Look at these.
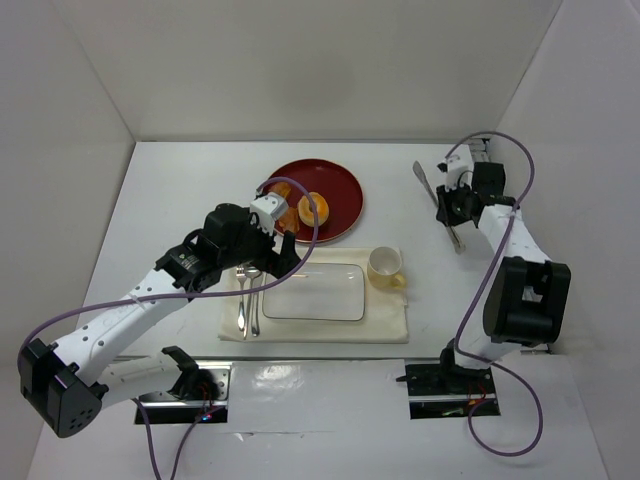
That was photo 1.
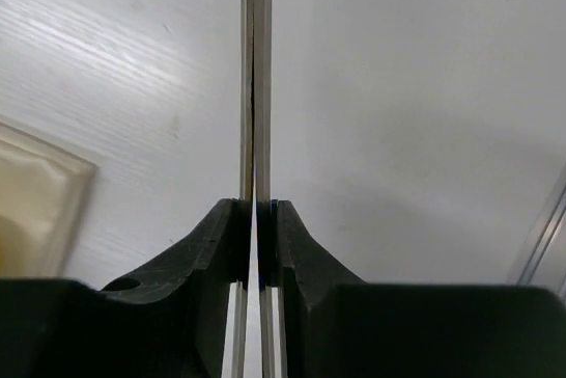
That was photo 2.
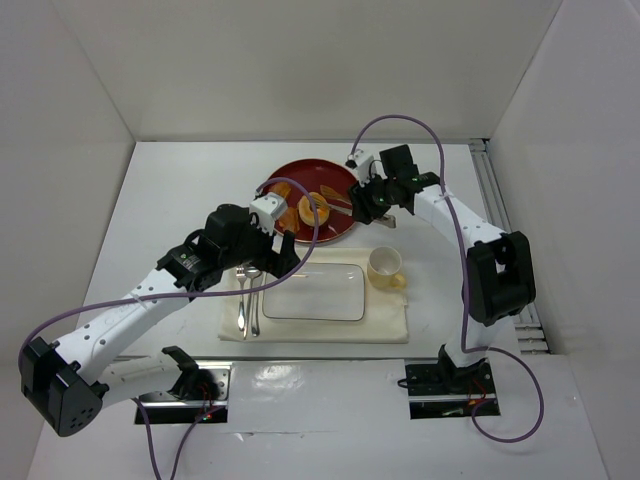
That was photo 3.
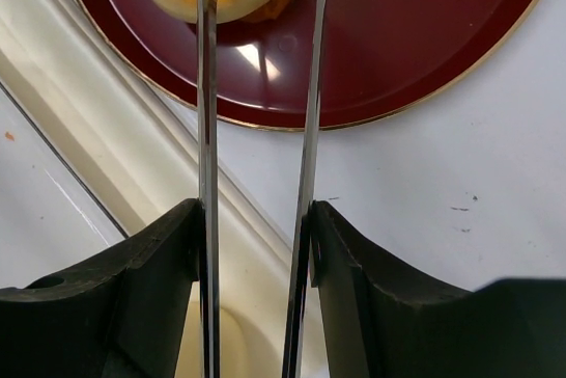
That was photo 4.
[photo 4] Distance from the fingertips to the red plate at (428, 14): 17 cm.
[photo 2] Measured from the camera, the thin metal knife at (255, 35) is 24 cm away.
